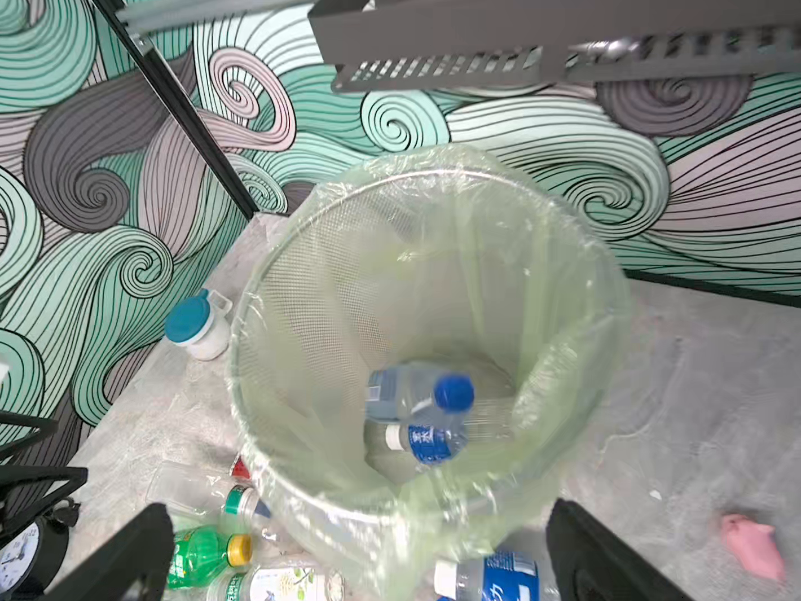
Which way to the small pink toy from the tool tip, left or right? Answer in a sentence. It's right for the small pink toy.
The small pink toy - up or down from the gripper axis in the wrist image? Tell me briefly. Needs to go down.
Ignoring left-right and up-down, how far ahead of the fingers along the gripper's pointing direction is the small pink toy, in inches? Tell me briefly. 5.7 inches ahead.
